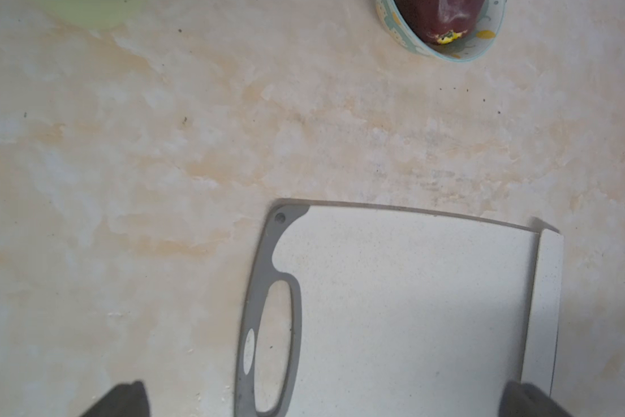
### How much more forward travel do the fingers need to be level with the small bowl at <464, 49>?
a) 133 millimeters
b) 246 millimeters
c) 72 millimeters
b) 246 millimeters

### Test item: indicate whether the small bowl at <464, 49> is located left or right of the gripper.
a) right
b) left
a) right

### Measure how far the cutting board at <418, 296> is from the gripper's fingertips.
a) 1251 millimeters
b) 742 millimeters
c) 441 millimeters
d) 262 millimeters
d) 262 millimeters

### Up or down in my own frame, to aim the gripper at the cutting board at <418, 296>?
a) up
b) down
b) down

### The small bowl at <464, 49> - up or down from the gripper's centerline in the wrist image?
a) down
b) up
b) up

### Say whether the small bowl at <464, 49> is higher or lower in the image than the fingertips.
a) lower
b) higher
b) higher

